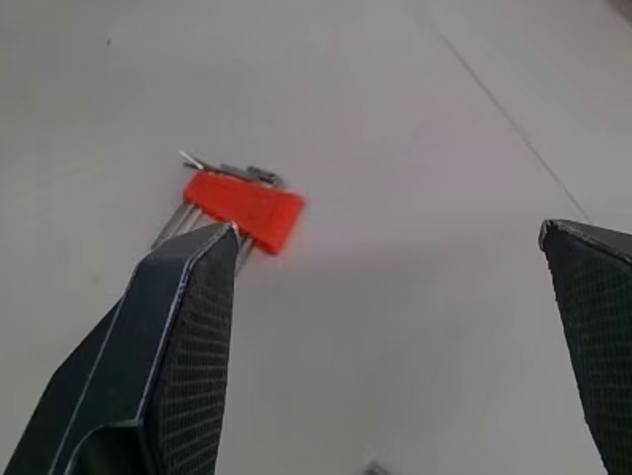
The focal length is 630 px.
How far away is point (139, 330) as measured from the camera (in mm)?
68

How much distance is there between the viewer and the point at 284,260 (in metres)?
0.270

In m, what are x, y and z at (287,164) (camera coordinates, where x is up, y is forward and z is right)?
(0.035, 0.304, -0.013)

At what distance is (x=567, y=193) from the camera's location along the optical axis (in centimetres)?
34.4

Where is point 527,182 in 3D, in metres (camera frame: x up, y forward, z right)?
(0.030, 0.340, 0.114)

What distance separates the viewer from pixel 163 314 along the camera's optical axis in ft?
0.228

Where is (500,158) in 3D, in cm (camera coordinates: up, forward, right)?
(4.4, 34.8, 10.2)

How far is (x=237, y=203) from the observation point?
0.901ft

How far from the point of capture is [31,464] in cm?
5.6

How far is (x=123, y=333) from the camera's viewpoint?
0.222 ft

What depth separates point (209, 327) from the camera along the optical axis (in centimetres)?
7.9

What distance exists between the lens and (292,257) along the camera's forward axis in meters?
0.271
